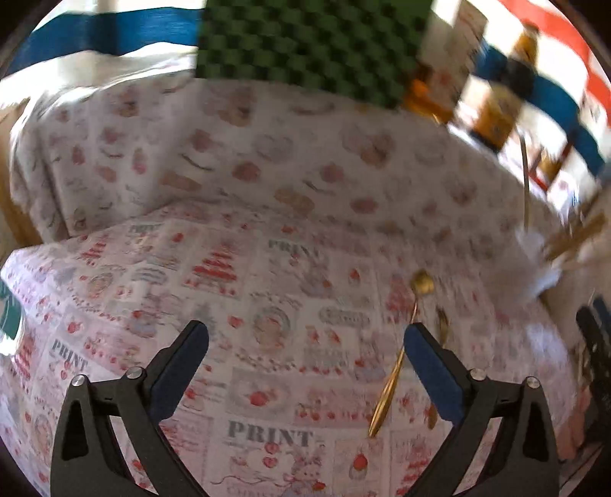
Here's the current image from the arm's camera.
[INFO] estimated depth of the spot at pixel (x=204, y=289): 17.5 cm
[INFO] the spot at pixel (x=330, y=351)-the spot at pixel (x=279, y=396) closer to camera: the spot at pixel (x=279, y=396)
[INFO] closer one (the spot at pixel (x=301, y=114), the spot at pixel (x=332, y=403)): the spot at pixel (x=332, y=403)
[INFO] camera-to-spot at pixel (x=430, y=125) distance: 18.1 cm
[INFO] the spot at pixel (x=354, y=183) depth estimate: 22.7 cm
[INFO] point-to-point distance the spot at pixel (x=332, y=403)–the spot at pixel (x=204, y=289): 12.8 cm
